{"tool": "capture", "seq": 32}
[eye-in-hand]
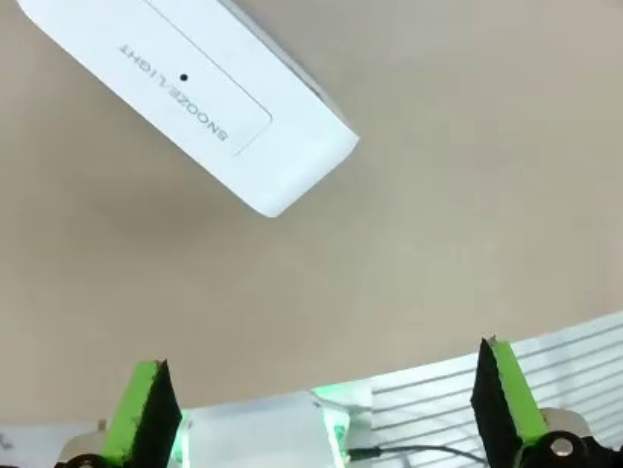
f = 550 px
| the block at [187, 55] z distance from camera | 17 cm |
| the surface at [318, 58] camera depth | 25 cm |
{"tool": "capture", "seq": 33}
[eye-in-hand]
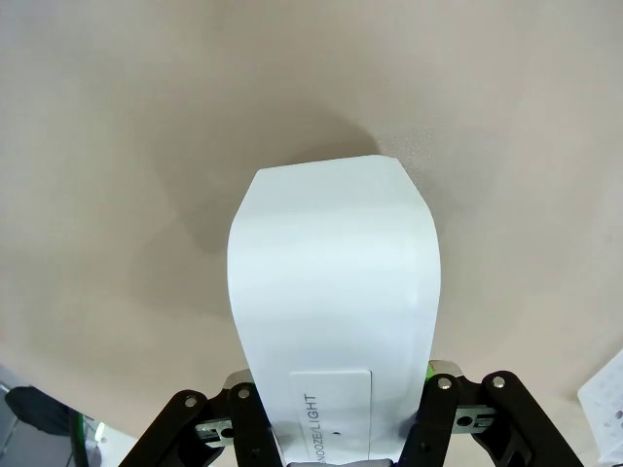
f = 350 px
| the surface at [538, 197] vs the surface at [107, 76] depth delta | 3 cm |
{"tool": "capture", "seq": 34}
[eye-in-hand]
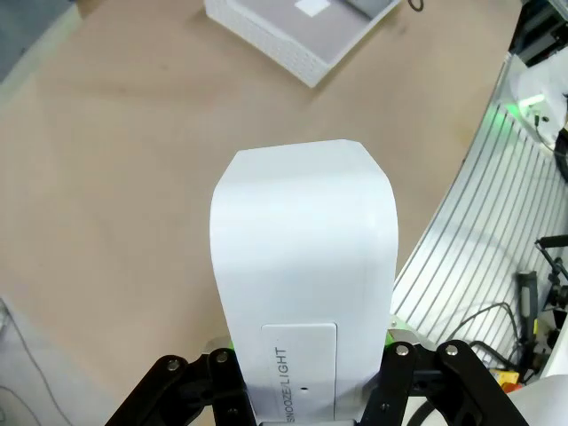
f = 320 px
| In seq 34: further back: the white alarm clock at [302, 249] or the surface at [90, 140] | the surface at [90, 140] |
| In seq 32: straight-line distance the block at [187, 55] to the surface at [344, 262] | 17 cm |
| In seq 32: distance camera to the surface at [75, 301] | 29 cm |
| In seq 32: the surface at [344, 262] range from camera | 31 cm |
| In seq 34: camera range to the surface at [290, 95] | 40 cm |
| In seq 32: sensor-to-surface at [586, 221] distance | 33 cm |
